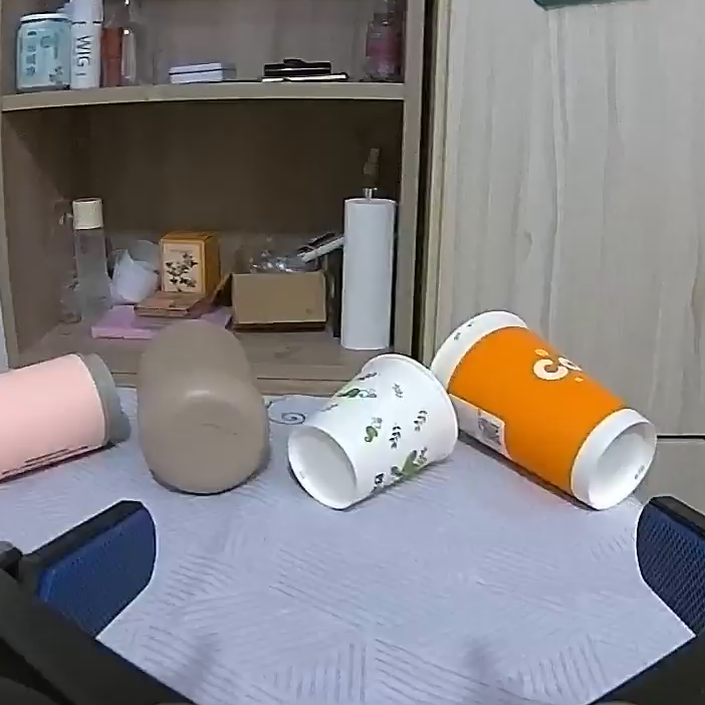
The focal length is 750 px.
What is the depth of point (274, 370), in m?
0.844
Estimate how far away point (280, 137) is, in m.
1.028
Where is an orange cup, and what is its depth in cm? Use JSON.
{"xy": [541, 411], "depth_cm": 43.0}
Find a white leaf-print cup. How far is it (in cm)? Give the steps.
Location: (373, 431)
Opposite edges: (290, 469), (445, 390)
Size in pixels = sqrt((445 - 290)**2 + (469 - 390)**2) = 174 px
Actual size ~ 10.0 cm
Depth = focal length * actual size / size in pixels = 750 * 10.0 / 174 = 43.1 cm
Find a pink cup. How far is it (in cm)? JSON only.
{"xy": [26, 421], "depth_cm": 40.2}
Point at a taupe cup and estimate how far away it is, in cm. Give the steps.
Location: (202, 411)
Opposite edges: (137, 412), (264, 402)
Size in pixels = sqrt((264 - 137)**2 + (412 - 402)**2) = 127 px
Actual size ~ 7.2 cm
Depth = focal length * actual size / size in pixels = 750 * 7.2 / 127 = 42.5 cm
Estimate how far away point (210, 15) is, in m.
0.970
